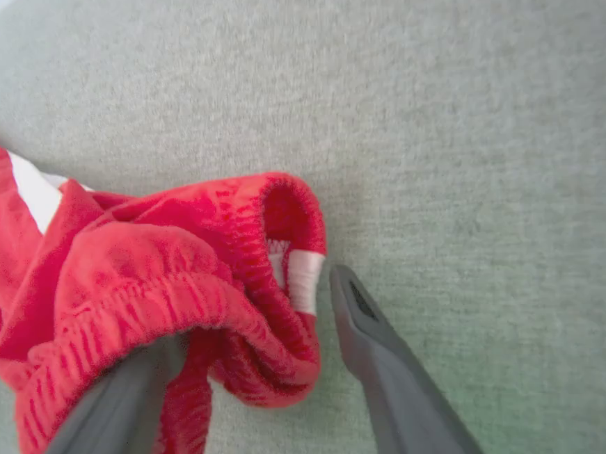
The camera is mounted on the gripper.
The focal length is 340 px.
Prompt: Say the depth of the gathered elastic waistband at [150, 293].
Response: 0.069 metres

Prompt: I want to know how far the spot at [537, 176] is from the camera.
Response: 0.102 metres

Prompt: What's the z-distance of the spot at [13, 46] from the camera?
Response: 0.265 metres

